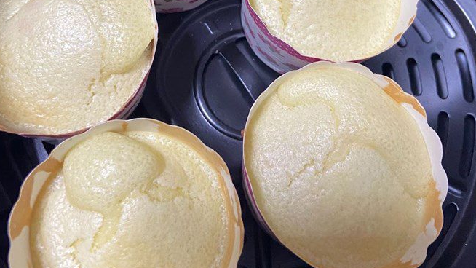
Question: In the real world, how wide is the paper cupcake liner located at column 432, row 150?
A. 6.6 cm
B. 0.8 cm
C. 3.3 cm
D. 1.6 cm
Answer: A

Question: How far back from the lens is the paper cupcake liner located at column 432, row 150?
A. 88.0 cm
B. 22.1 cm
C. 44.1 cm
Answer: B

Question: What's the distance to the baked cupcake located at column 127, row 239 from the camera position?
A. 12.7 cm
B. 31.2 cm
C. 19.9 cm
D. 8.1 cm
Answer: C

